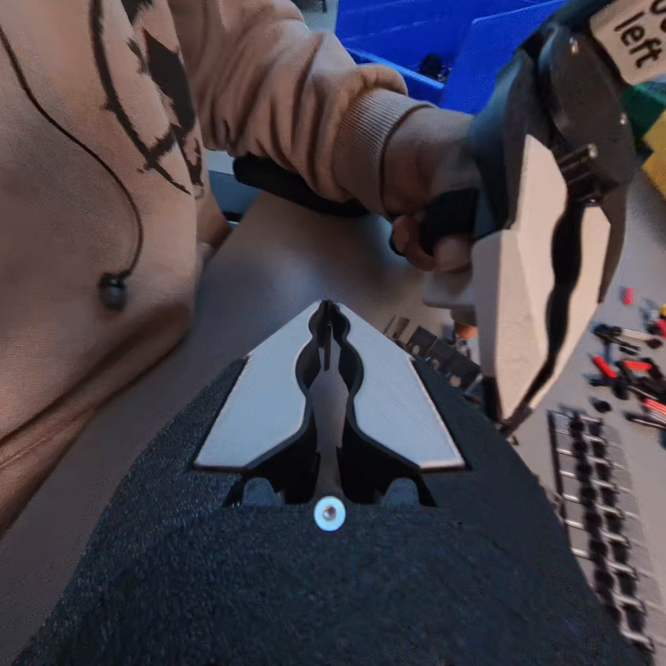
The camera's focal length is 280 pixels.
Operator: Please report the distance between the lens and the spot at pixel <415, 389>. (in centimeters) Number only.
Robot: 8.4
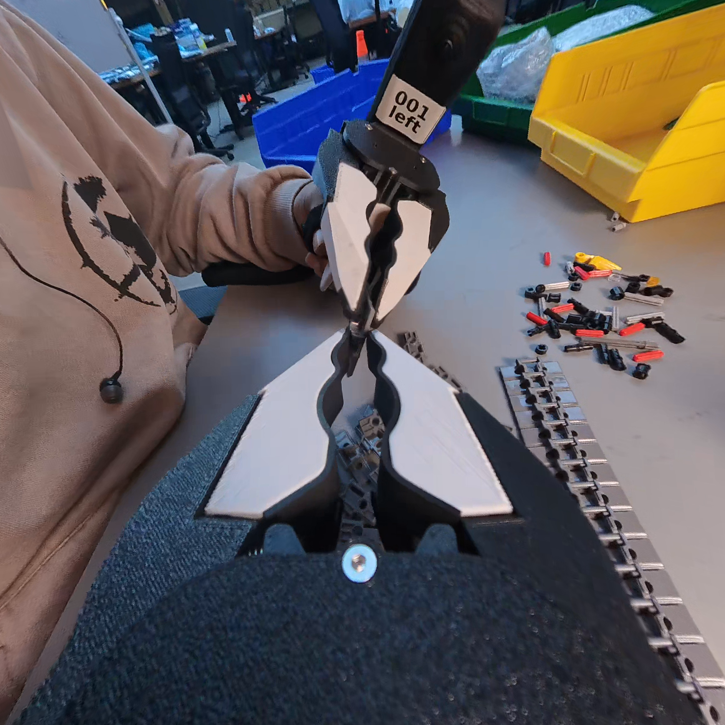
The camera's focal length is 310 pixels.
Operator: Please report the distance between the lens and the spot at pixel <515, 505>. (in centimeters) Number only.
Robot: 6.4
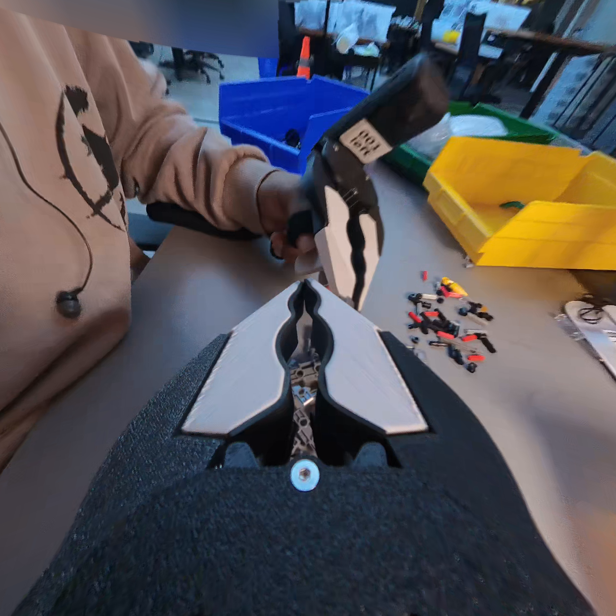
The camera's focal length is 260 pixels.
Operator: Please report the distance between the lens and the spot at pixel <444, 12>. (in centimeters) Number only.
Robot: 411.6
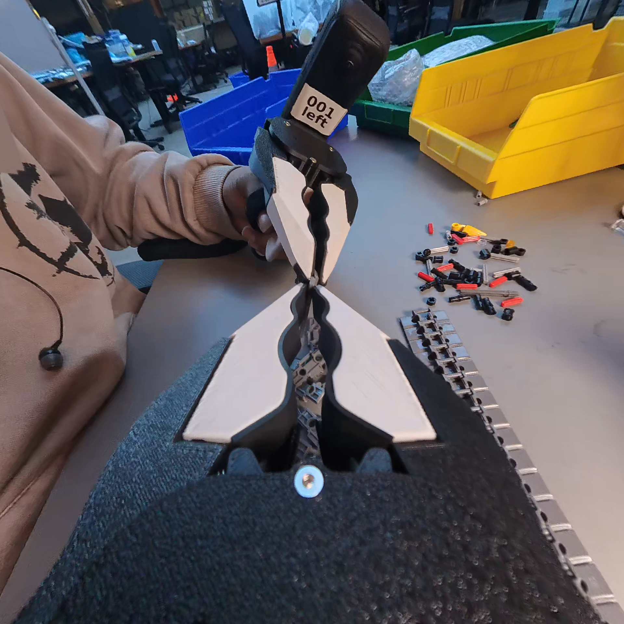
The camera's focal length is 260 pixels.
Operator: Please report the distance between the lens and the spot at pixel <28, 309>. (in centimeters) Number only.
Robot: 19.8
